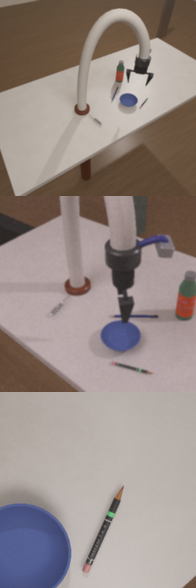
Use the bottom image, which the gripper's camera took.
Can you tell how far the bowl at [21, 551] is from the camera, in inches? around 11.8 in
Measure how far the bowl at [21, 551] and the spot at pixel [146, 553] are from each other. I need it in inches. around 5.9 in
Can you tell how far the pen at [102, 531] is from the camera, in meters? around 0.308 m
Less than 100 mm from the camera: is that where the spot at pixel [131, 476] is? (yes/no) no
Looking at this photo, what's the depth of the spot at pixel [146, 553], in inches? around 12.8 in
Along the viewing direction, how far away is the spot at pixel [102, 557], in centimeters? around 31.9 cm
